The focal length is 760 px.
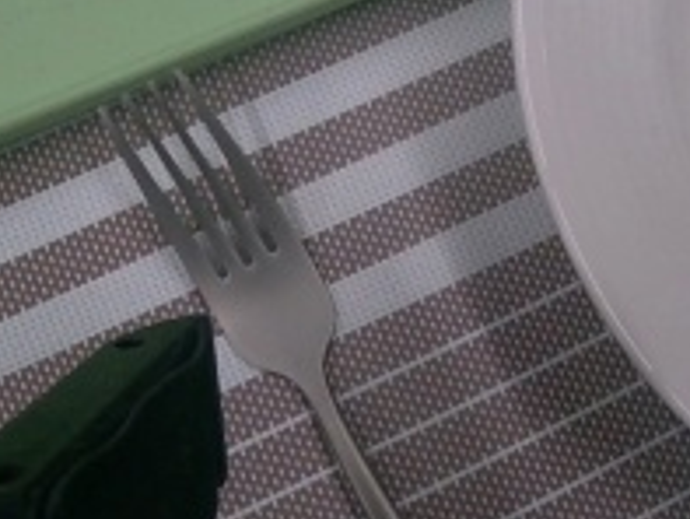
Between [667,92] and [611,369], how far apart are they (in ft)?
0.195

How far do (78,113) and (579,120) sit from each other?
11.0 centimetres

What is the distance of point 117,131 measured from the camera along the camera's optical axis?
179 mm

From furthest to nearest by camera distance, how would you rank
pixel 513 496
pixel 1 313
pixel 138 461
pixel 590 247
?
pixel 1 313, pixel 513 496, pixel 590 247, pixel 138 461

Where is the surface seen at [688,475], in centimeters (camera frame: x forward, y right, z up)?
(15.2, 7.4, -4.6)

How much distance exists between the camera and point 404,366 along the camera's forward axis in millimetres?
164

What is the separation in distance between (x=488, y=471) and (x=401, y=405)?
2.4 centimetres

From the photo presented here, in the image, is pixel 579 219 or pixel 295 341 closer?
pixel 579 219

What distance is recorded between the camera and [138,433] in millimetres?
75

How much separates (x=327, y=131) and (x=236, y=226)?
0.096ft

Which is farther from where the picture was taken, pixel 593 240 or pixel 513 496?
pixel 513 496

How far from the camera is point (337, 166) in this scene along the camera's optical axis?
17.4 centimetres

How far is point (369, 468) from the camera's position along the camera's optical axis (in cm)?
16.1

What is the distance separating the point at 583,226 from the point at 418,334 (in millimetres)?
48

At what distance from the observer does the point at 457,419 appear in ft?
0.528

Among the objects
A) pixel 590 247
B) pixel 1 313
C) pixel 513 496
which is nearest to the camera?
pixel 590 247

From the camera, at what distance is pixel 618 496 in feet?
0.503

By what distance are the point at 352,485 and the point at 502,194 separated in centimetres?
7.1

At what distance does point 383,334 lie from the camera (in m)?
0.166

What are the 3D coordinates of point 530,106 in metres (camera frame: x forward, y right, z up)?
(0.137, 0.034, 0.028)

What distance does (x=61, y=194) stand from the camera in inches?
7.08

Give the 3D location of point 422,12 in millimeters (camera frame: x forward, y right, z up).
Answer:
(179, 18, 57)

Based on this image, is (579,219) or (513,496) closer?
(579,219)
